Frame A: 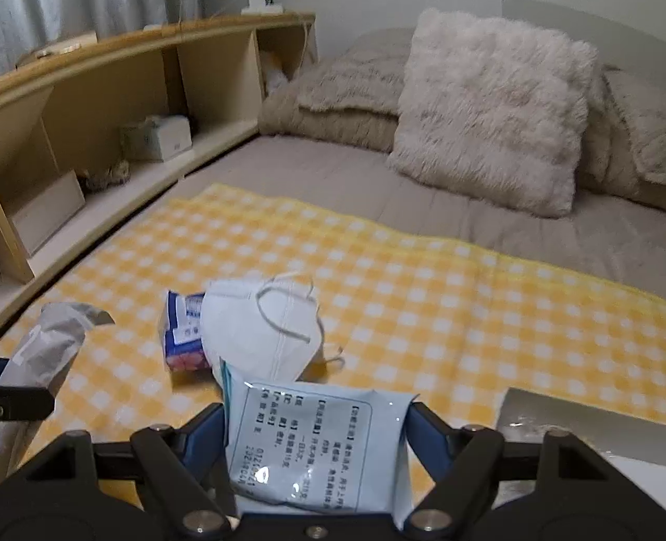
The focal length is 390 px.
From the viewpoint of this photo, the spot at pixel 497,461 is 7.2 cm away.
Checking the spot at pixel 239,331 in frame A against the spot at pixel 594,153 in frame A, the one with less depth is the spot at pixel 239,331 in frame A.
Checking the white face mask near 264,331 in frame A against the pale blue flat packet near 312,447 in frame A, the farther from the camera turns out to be the white face mask.
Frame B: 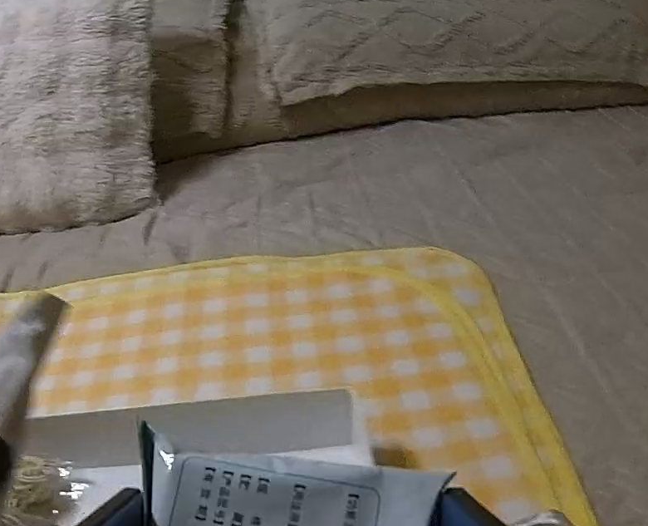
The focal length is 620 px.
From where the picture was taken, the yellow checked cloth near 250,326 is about 54.1 cm away.
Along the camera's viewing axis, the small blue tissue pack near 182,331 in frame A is 33.4 cm out.
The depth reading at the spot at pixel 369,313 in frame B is 54.3 cm.
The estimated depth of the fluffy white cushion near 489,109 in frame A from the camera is 58.3 cm.
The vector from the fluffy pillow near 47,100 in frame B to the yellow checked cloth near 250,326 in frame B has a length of 45.1 cm.
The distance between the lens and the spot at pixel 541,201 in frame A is 57.6 cm.
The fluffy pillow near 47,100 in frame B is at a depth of 74.1 cm.
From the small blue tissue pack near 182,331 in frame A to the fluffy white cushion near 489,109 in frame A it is 57.8 cm.
